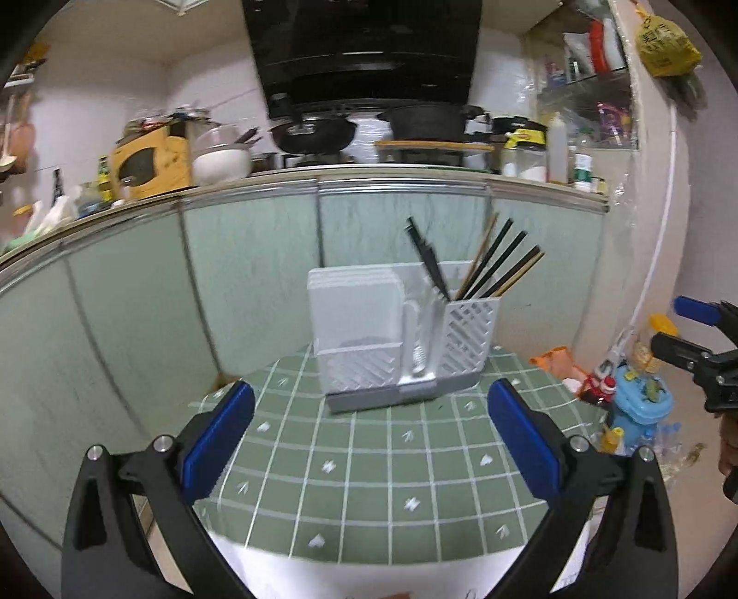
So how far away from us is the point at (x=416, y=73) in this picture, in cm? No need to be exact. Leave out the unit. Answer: 86
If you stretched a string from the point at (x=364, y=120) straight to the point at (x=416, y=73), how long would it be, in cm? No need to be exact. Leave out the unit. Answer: 33
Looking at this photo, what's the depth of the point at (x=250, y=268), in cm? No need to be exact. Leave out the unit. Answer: 79
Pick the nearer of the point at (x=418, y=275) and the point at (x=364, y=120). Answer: point at (x=418, y=275)
